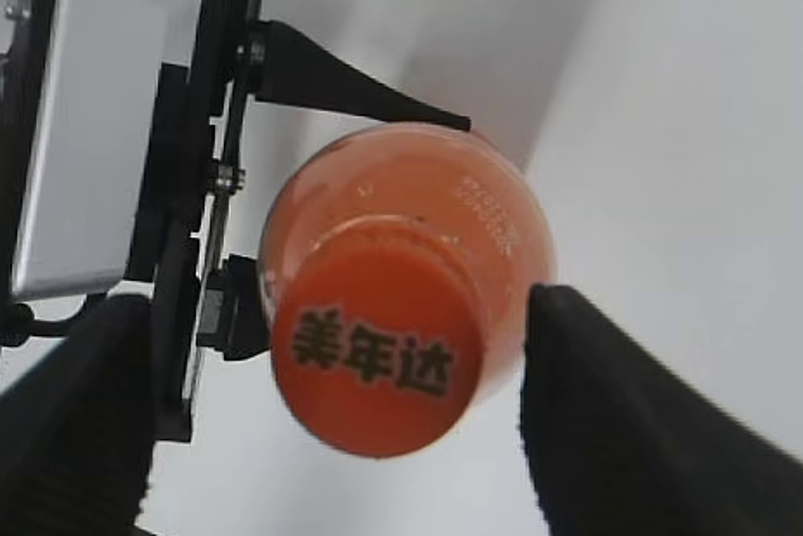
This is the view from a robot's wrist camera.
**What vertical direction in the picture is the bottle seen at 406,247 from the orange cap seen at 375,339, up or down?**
up

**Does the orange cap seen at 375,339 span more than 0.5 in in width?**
yes

